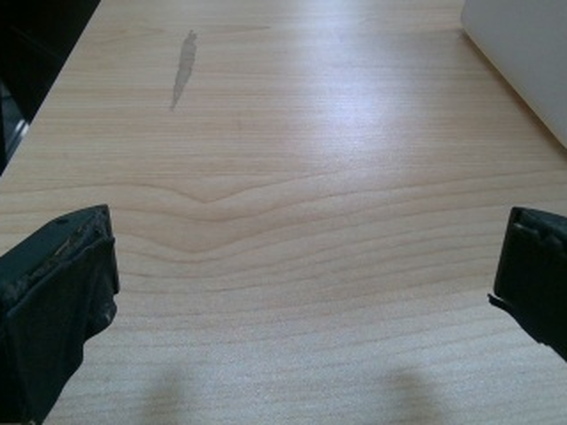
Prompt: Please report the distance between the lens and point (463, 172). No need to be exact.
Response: about 173 mm

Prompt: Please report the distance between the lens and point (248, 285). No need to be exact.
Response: about 129 mm

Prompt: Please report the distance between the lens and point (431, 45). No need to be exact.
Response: about 256 mm

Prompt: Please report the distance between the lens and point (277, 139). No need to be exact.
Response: about 182 mm

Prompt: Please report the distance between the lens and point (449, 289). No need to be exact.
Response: about 132 mm

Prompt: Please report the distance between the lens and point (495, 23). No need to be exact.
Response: about 221 mm

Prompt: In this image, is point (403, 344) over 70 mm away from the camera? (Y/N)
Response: Y

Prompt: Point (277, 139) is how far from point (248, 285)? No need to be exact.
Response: about 80 mm

